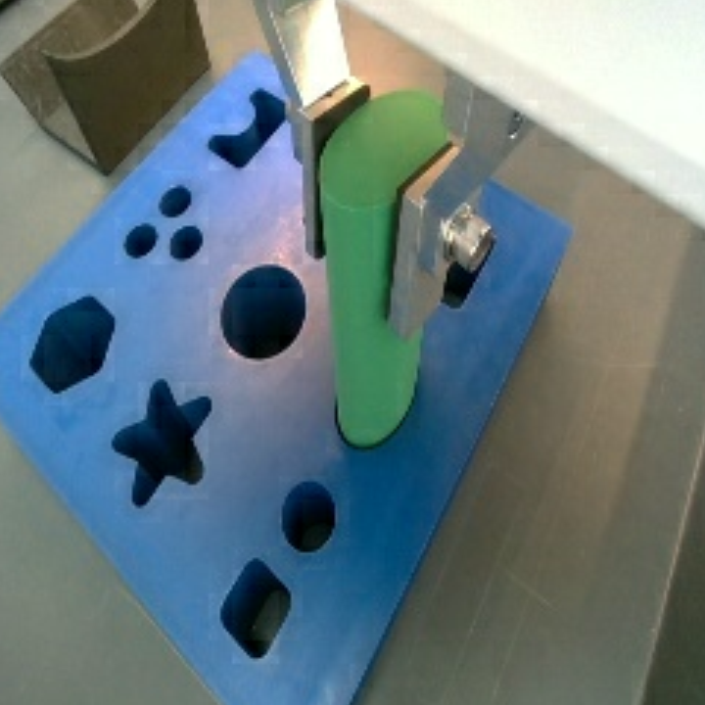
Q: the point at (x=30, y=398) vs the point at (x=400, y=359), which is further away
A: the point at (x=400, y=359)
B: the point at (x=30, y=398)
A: B
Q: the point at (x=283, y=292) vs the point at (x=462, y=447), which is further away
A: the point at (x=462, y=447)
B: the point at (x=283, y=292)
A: B
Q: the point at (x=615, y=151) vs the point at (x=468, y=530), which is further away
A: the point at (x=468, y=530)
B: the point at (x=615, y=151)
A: A
